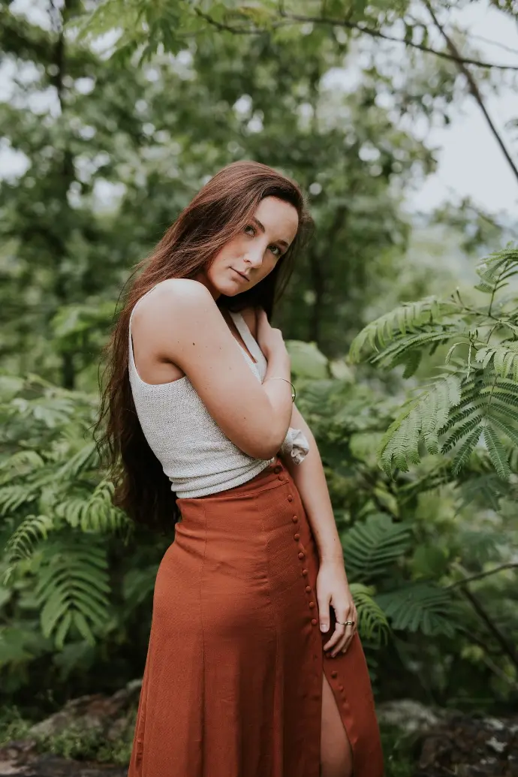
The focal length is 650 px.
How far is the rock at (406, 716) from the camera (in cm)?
283.4
